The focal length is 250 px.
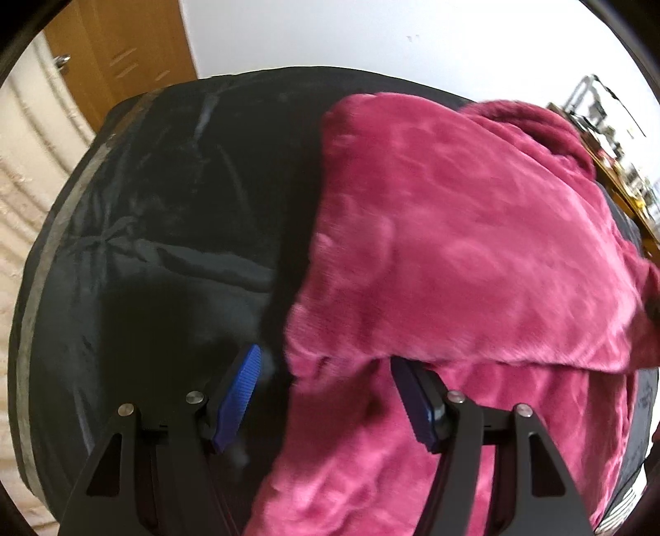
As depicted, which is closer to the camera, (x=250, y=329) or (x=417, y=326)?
(x=417, y=326)

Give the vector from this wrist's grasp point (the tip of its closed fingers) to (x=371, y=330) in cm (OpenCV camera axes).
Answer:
(1.8, -1.5, -3.0)

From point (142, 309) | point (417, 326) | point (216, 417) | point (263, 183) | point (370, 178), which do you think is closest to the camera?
point (216, 417)

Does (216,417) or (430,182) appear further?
(430,182)

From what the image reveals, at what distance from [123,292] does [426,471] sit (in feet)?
0.828

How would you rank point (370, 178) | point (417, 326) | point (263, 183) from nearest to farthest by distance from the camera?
point (417, 326), point (370, 178), point (263, 183)

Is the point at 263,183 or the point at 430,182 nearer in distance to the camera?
the point at 430,182

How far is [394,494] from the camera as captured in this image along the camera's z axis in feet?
0.353

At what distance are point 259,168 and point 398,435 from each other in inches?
8.87

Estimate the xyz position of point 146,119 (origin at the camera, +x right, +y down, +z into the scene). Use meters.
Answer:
(-0.253, -0.227, 0.236)

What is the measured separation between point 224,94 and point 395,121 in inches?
10.14

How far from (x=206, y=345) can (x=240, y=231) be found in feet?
0.282

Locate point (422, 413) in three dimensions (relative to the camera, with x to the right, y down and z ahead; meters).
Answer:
(0.033, 0.045, 0.075)

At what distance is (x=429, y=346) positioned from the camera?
0.094 m

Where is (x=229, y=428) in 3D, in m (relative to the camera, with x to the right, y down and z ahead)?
(-0.033, 0.051, 0.073)

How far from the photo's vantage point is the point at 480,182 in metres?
0.115

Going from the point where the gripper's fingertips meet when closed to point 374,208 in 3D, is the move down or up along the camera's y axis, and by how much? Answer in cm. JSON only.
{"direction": "up", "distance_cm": 6.9}

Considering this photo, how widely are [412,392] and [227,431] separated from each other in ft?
0.227

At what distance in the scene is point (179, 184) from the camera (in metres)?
0.194

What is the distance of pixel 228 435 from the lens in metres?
0.070

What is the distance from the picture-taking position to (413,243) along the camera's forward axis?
10.4cm

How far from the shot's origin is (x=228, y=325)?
0.157 m

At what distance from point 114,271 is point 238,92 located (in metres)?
0.260

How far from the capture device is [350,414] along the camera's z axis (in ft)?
0.394

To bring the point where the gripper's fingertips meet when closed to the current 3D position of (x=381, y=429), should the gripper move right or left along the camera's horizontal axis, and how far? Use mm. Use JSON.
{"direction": "right", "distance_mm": 30}

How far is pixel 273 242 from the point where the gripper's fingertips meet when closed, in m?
0.087

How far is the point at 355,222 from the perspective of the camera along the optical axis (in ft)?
0.387
